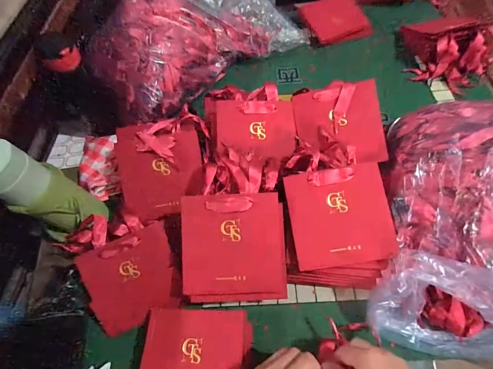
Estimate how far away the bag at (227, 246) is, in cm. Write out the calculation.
Edges: (233, 194), (233, 301)
Physical span ≈ 15.4 cm
Span in the image = 301 - 194 = 107 px
Focal length ≈ 280 px
Depth = focal length × physical span / span in the image = 280 × 15.4 / 107 = 40.3 cm
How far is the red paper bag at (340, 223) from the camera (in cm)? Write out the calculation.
Edges: (291, 227), (390, 211)
Physical span ≈ 14.6 cm
Span in the image = √((390 - 291)² + (227 - 211)²) = 100 px
Depth = focal length × physical span / span in the image = 280 × 14.6 / 100 = 40.9 cm
